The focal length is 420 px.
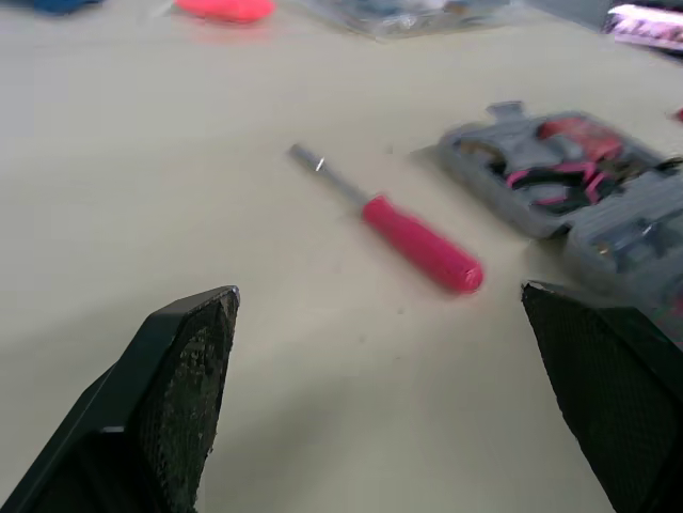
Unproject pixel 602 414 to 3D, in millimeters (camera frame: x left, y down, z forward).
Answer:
(-44, 27, 72)

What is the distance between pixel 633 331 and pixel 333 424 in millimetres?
125

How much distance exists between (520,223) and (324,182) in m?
0.135

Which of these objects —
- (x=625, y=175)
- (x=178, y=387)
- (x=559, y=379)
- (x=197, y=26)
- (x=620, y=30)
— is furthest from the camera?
(x=620, y=30)

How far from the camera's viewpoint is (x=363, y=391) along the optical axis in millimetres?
182

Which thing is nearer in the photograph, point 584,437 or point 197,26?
point 584,437

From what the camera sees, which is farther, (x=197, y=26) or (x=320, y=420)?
(x=197, y=26)

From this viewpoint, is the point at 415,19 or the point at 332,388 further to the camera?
the point at 415,19

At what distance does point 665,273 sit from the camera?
25.9cm

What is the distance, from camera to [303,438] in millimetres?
161

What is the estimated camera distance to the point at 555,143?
35.9cm

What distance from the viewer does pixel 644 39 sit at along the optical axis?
85.6 cm

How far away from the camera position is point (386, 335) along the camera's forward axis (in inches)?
8.17

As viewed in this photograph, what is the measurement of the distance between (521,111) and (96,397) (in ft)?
1.358

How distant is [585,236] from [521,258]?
40mm

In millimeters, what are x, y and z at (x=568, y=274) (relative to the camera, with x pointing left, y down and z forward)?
(-136, 11, 257)

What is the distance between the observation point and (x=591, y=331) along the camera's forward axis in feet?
0.247

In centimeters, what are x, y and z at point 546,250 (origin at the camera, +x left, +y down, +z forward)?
(-13.0, -0.4, 27.3)

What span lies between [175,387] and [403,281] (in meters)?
0.181

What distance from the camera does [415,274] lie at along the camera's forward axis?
0.241m

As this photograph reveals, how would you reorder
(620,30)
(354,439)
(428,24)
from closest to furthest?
(354,439) < (428,24) < (620,30)

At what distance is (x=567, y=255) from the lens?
0.843 feet

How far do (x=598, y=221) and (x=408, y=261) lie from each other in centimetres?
13.2
